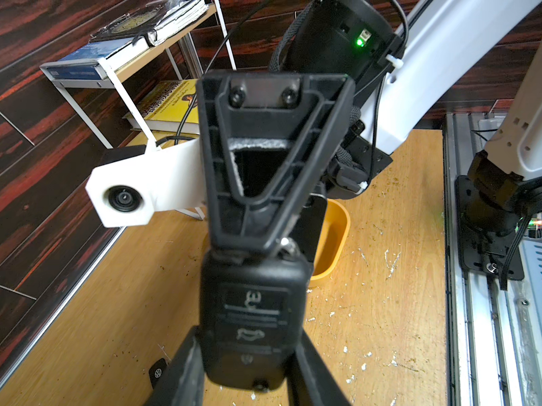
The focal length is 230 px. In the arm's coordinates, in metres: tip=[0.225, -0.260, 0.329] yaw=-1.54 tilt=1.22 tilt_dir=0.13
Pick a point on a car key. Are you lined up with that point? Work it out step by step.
Car key: at (250, 323)
Spot straight below the gripper: (241, 333)
Gap right in the image ≈ 0.009 m
Gap up in the image ≈ -0.003 m
Image right, in the arm's axes = (cos(yaw), sin(yaw)) = (cos(-1.54), sin(-1.54)) = (0.031, -1.000)
Image up, in the arm's axes = (-sin(yaw), cos(yaw)) = (1.000, 0.031)
Move = gap right · image right + gap up · image up = 0.009 · (0.031, -1.000) + (-0.003) · (1.000, 0.031) = (-0.003, -0.009) m
Target = tip + move = (0.225, -0.260) + (-0.003, -0.009) = (0.222, -0.269) m
Distance to move = √((-0.003)² + (-0.009)²) = 0.009 m
Lined up (within 0.02 m)? 0.009 < 0.02, so yes
